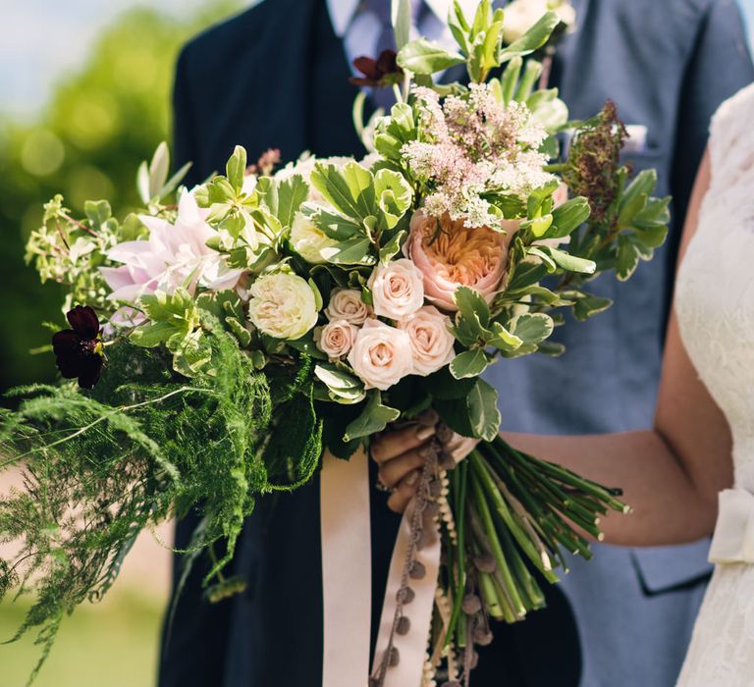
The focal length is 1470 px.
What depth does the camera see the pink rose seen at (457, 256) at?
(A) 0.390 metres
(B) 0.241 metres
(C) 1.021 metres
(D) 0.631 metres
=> (C) 1.021 metres
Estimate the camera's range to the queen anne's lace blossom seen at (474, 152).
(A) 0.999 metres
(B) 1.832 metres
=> (A) 0.999 metres
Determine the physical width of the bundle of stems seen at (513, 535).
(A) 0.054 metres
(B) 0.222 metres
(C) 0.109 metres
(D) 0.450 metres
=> (C) 0.109 metres
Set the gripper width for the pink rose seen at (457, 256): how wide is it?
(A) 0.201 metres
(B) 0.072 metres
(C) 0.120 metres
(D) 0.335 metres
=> (B) 0.072 metres
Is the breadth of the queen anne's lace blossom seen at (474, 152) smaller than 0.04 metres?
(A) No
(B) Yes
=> (A) No
